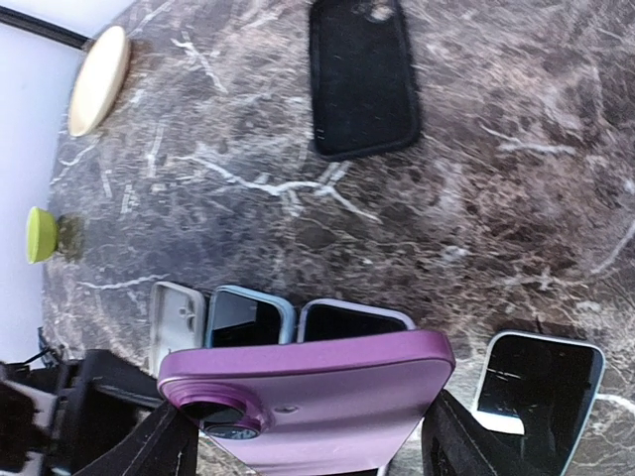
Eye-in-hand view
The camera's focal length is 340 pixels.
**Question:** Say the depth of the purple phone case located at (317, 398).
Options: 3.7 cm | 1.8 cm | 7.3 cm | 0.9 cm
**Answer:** 7.3 cm

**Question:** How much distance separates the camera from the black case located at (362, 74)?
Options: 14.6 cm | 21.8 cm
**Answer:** 21.8 cm

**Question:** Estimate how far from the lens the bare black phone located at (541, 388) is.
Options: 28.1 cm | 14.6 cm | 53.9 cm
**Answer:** 14.6 cm

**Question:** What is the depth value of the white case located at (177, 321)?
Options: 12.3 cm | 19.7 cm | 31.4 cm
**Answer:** 31.4 cm

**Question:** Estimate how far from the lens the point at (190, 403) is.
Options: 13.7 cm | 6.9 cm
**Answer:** 6.9 cm

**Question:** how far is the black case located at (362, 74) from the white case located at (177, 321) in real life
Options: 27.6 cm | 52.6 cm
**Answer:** 27.6 cm

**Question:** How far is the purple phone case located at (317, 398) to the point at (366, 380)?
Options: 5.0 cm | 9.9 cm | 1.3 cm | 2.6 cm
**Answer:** 1.3 cm

